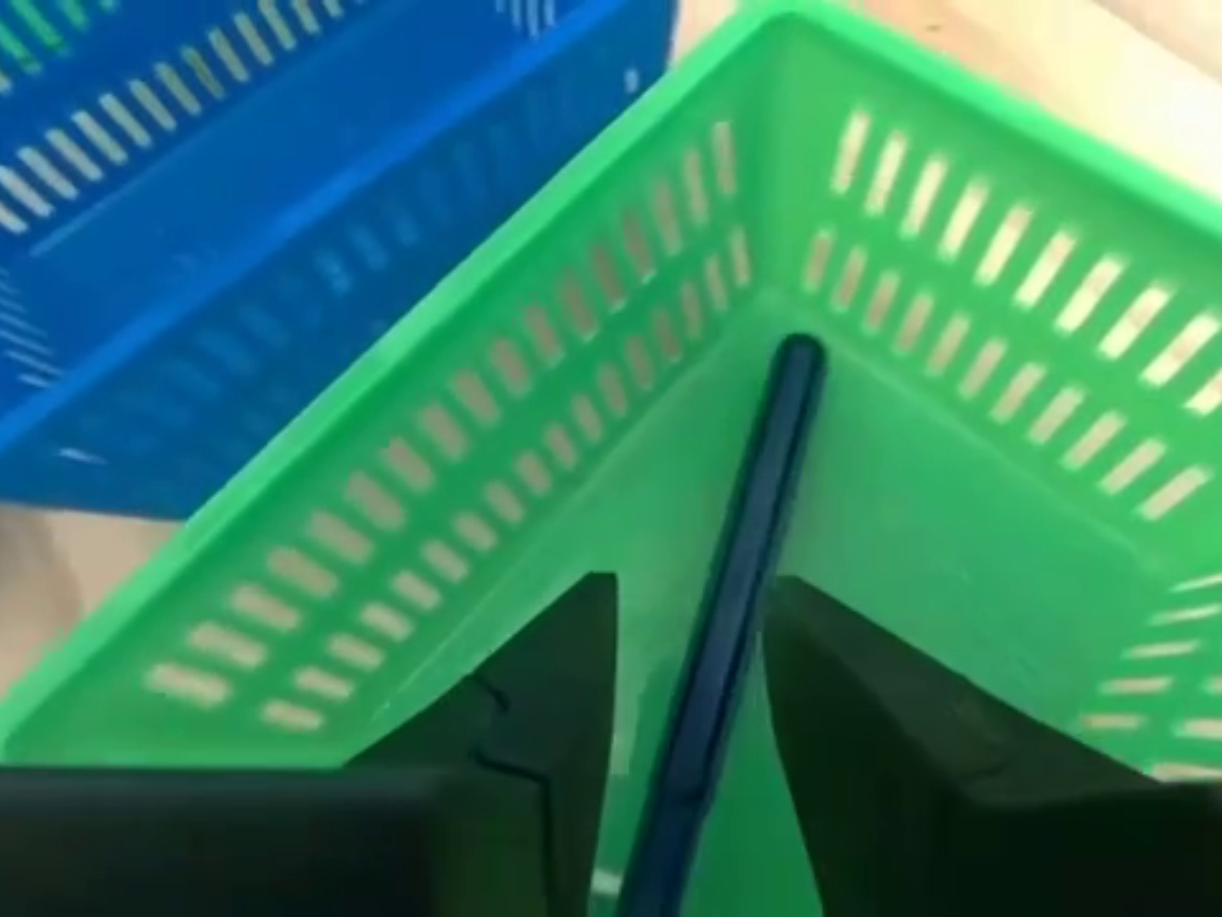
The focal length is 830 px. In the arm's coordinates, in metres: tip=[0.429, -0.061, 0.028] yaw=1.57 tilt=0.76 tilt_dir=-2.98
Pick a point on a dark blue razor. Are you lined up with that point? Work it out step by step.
Dark blue razor: at (729, 551)
Spot straight below the gripper: (719, 642)
Error right in the picture ~ 0.002 m
Error up in the picture ~ 0.016 m
Picture right, in the arm's axes = (cos(yaw), sin(yaw)) = (cos(1.57), sin(1.57)) = (0.001, 1.000)
Picture up, in the arm's axes = (-sin(yaw), cos(yaw)) = (-1.000, 0.001)
Move = error right * picture right + error up * picture up = 0.002 * (0.001, 1.000) + 0.016 * (-1.000, 0.001) = (-0.016, 0.002) m
Goal = tip + move = (0.429, -0.061) + (-0.016, 0.002) = (0.413, -0.059) m
Length of the move = sqrt((-0.016)**2 + 0.002**2) = 0.016 m
Lined up (within 0.02 m)? 0.016 < 0.02, so yes
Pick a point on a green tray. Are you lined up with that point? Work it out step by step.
Green tray: at (1017, 332)
Spot straight below the gripper: (719, 642)
Error right in the picture ~ 0.051 m
Error up in the picture ~ 0.047 m
Picture right, in the arm's axes = (cos(yaw), sin(yaw)) = (cos(1.57), sin(1.57)) = (0.001, 1.000)
Picture up, in the arm's axes = (-sin(yaw), cos(yaw)) = (-1.000, 0.001)
Move = error right * picture right + error up * picture up = 0.051 * (0.001, 1.000) + 0.047 * (-1.000, 0.001) = (-0.047, 0.051) m
Goal = tip + move = (0.429, -0.061) + (-0.047, 0.051) = (0.382, -0.010) m
Length of the move = sqrt((-0.047)**2 + 0.051**2) = 0.069 m
Lined up (within 0.02 m)? 0.069 >= 0.02, so no
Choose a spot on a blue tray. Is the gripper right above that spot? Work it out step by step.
Blue tray: at (202, 230)
Spot straight below the gripper: (719, 642)
Error right in the picture ~ -0.116 m
Error up in the picture ~ 0.099 m
Picture right, in the arm's axes = (cos(yaw), sin(yaw)) = (cos(1.57), sin(1.57)) = (0.001, 1.000)
Picture up, in the arm's axes = (-sin(yaw), cos(yaw)) = (-1.000, 0.001)
Move = error right * picture right + error up * picture up = -0.116 * (0.001, 1.000) + 0.099 * (-1.000, 0.001) = (-0.099, -0.116) m
Goal = tip + move = (0.429, -0.061) + (-0.099, -0.116) = (0.330, -0.177) m
Length of the move = sqrt((-0.099)**2 + (-0.116)**2) = 0.153 m
Lined up (within 0.02 m)? 0.153 >= 0.02, so no
